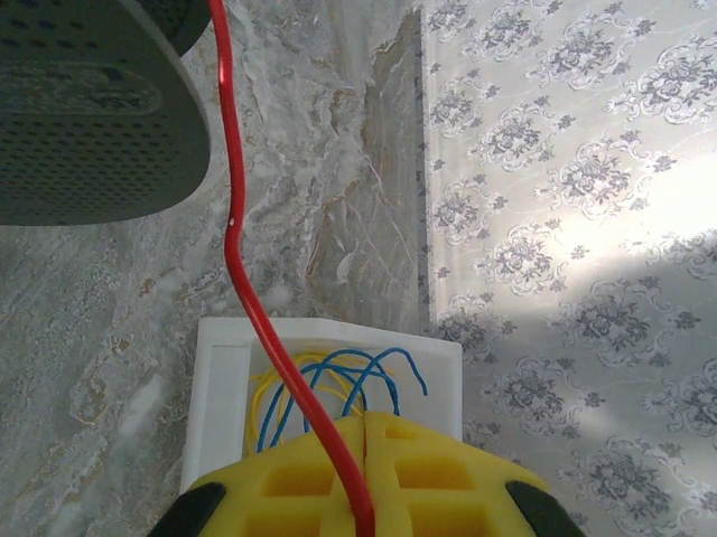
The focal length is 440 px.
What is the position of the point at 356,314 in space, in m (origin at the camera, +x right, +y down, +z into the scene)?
(-0.003, 0.038, 0.364)

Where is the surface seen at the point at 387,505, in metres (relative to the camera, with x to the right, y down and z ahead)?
(0.004, 0.032, 0.058)

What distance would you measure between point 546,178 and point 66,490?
1.300 ft

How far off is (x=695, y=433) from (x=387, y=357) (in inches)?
8.33

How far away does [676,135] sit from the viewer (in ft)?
1.051

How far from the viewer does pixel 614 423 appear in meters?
0.322

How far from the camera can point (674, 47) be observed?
0.329 metres

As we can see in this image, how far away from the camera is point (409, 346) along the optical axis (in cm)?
28.2

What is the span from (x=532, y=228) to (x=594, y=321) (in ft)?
0.309

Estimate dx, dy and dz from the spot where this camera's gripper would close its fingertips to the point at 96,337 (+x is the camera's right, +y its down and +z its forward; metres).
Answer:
(-0.136, 0.000, 0.129)

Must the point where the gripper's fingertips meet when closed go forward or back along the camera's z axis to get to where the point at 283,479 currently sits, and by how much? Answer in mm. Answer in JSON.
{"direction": "back", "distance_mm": 22}

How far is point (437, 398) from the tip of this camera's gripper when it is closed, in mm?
240

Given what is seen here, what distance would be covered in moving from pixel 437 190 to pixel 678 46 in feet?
0.737

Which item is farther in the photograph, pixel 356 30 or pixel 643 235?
pixel 356 30

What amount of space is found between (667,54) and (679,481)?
31.2 centimetres

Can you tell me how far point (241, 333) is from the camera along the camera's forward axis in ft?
0.760

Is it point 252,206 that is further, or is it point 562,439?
point 562,439

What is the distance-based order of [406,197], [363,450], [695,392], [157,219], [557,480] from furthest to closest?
[406,197] > [557,480] > [695,392] > [157,219] > [363,450]

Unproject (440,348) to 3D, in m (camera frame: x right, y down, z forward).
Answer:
(0.057, 0.056, 0.309)

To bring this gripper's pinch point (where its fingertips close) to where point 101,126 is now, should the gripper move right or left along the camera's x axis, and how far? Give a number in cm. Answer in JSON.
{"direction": "left", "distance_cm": 5.7}

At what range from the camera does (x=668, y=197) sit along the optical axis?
1.046 ft

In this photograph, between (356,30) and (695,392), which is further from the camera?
(356,30)

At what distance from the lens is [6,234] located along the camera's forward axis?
0.658 ft

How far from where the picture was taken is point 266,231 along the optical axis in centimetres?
30.8

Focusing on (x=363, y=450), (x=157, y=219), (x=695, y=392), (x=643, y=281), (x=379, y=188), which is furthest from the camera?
(x=379, y=188)

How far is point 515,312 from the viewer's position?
1.263ft

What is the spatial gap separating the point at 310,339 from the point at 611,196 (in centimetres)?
26.9
